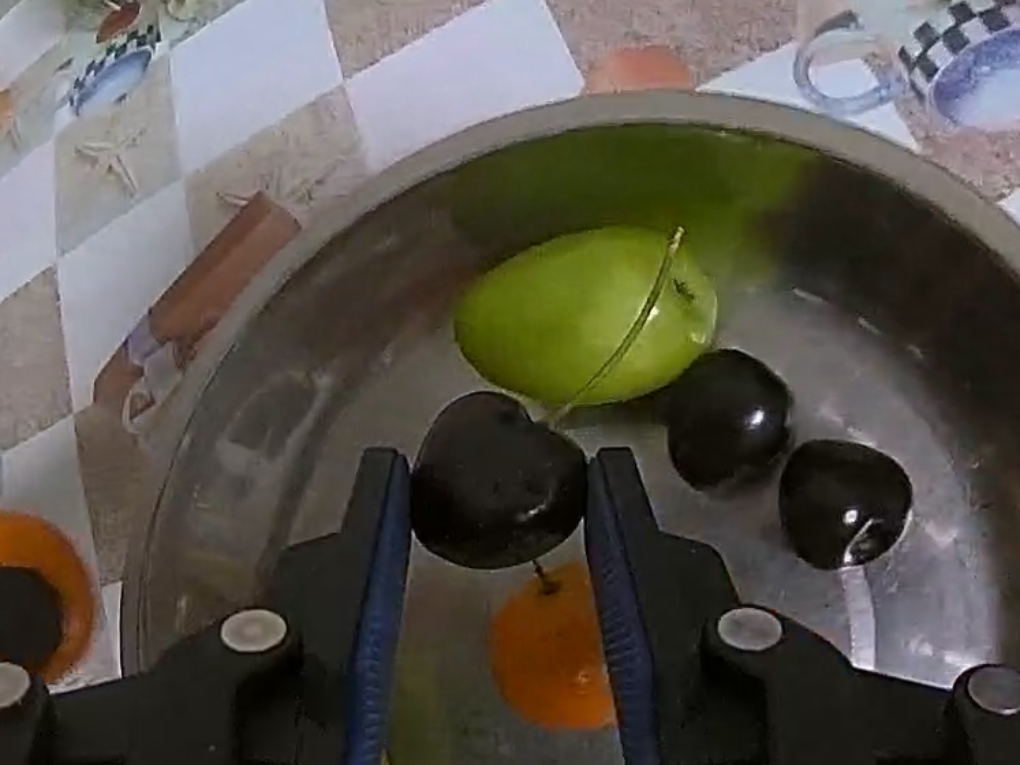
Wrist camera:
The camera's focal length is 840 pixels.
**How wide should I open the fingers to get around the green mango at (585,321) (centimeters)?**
3.6 centimeters

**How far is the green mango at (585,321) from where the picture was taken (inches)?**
6.4 inches

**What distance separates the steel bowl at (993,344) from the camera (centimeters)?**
14.1 centimeters

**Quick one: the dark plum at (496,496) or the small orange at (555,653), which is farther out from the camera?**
The small orange

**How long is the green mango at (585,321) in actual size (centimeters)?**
5.7 centimeters

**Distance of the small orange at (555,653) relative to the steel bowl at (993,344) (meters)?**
0.103 meters

